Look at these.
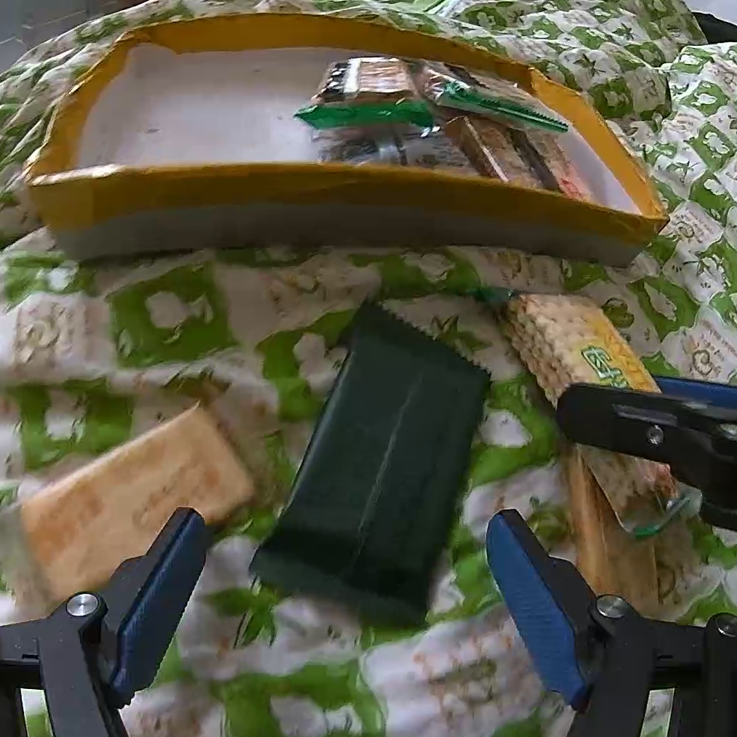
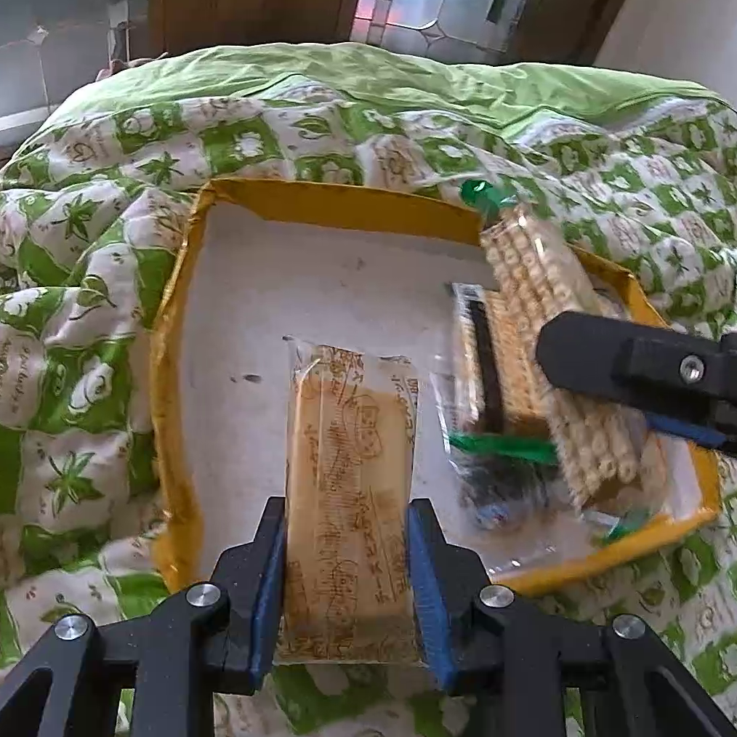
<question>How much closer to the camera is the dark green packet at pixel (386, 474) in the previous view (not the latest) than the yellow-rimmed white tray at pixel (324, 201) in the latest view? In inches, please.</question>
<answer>3.3 in.</answer>
